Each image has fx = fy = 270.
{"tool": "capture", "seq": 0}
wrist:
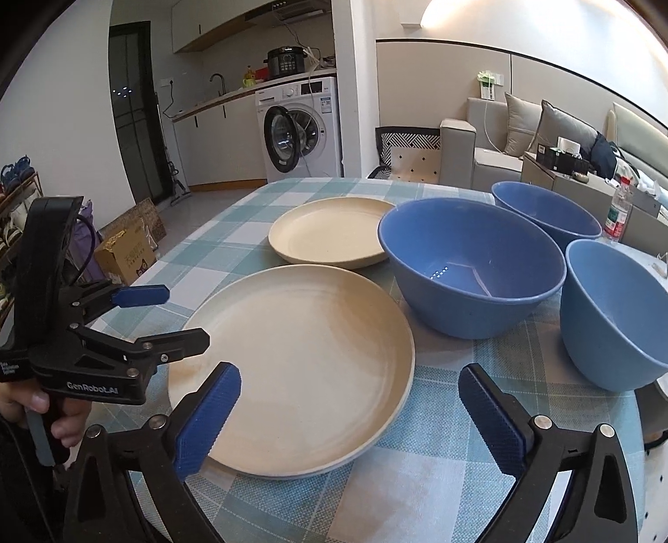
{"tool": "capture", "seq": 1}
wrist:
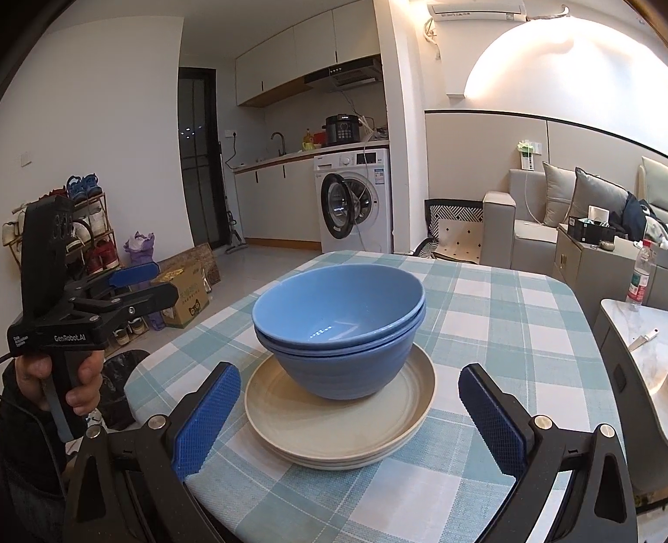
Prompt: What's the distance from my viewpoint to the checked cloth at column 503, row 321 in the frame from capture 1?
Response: 0.363 meters

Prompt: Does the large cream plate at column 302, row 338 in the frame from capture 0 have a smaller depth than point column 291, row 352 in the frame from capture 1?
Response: no

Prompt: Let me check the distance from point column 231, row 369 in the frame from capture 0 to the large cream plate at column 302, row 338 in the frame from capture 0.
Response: 0.126 meters

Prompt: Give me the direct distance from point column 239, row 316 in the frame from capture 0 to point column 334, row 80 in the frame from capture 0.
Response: 1.684 meters

